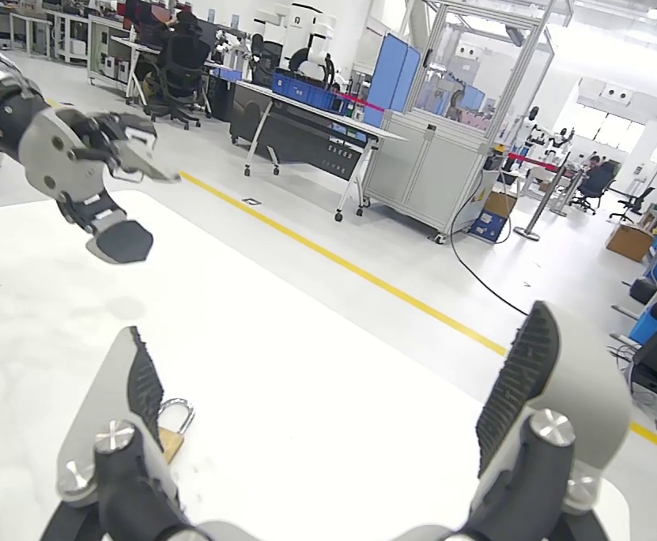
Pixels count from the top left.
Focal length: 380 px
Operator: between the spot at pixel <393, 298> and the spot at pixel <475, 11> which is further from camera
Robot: The spot at pixel <475, 11> lies farther out.
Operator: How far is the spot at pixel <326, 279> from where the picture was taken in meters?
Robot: 2.34 metres or so.
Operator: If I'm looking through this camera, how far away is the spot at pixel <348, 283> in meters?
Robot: Somewhere near 2.36 metres.
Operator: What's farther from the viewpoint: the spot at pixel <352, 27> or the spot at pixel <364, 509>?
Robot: Looks like the spot at pixel <352, 27>.
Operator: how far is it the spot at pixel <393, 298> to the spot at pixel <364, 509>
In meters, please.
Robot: 2.06 metres or so.
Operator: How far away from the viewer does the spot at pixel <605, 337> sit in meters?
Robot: Estimated at 2.70 metres.
